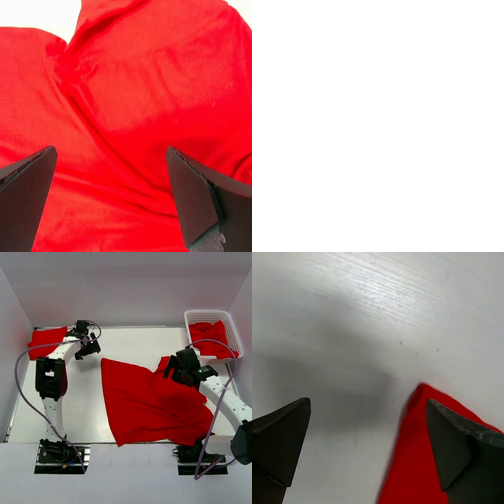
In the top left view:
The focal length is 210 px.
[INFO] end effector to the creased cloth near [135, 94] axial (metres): 0.118
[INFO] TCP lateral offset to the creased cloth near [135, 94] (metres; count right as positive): 0.026
